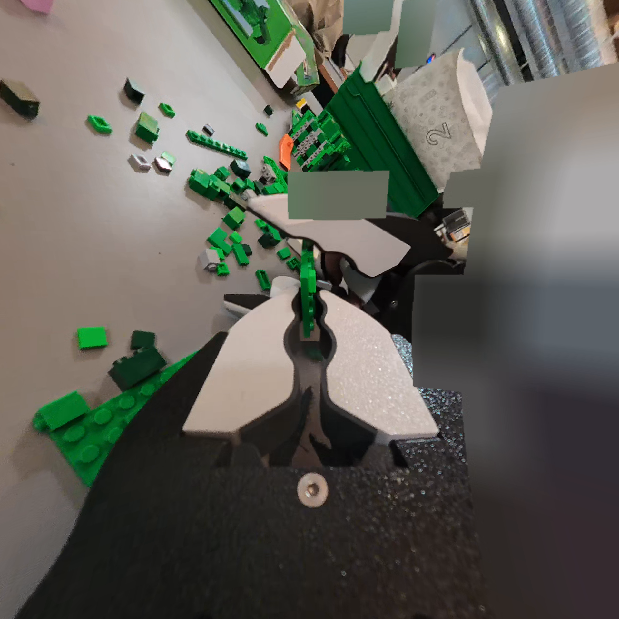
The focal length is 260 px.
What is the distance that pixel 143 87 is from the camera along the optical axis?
0.628 feet

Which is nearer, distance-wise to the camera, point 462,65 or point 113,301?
point 113,301

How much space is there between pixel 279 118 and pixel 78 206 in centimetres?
37.7

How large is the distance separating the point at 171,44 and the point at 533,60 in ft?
19.153

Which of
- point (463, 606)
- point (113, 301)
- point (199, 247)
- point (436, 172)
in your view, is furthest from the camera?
point (436, 172)

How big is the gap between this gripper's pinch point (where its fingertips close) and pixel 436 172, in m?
0.508

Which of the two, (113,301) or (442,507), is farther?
(113,301)

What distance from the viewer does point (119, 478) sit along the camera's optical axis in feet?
0.178

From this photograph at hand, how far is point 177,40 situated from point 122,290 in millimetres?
307

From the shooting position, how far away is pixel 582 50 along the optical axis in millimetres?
3089

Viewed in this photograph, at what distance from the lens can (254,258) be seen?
0.200m

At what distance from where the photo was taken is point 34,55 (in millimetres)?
136

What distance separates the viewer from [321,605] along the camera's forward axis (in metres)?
0.037

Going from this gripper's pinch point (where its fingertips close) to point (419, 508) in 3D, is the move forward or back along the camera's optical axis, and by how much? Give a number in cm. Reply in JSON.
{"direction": "back", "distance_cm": 9.7}

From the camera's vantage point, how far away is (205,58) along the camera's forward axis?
0.973 ft

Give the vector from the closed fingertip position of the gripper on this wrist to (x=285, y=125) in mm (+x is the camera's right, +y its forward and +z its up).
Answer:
(-38, 261, 277)

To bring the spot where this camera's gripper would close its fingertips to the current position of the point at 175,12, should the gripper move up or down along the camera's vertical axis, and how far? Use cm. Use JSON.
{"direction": "up", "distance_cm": 32.4}

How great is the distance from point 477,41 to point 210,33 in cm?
666.9

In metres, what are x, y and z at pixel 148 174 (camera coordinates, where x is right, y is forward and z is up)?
(-0.098, 0.158, 0.082)

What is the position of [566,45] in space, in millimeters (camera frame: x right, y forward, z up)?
(3153, 3188, 3240)

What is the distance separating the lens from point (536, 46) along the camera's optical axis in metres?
3.554

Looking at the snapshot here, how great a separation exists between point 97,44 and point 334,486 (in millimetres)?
287

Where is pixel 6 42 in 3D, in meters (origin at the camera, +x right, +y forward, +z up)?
(-0.150, 0.128, 0.132)

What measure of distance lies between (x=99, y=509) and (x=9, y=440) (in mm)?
53

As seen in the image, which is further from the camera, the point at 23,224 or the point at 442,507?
the point at 23,224

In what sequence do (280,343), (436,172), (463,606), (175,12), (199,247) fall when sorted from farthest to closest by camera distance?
1. (436,172)
2. (175,12)
3. (199,247)
4. (280,343)
5. (463,606)

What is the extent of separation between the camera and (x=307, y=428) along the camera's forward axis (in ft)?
0.530
